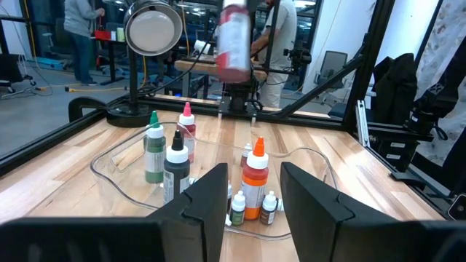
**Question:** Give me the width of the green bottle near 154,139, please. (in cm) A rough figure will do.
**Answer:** 3 cm.

